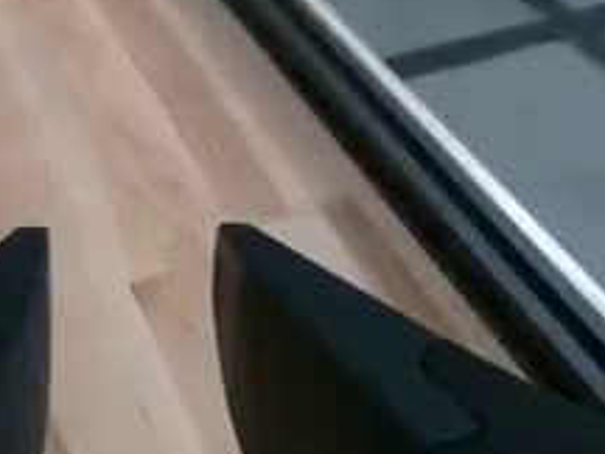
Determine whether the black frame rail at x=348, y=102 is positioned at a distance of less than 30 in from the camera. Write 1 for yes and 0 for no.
1
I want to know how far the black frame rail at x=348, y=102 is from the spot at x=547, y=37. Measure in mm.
1621 mm
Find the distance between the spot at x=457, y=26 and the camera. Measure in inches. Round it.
74 in
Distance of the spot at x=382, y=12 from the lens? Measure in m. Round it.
1.91 m
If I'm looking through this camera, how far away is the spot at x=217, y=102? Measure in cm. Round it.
37 cm
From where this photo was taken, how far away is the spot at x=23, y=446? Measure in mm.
82 mm
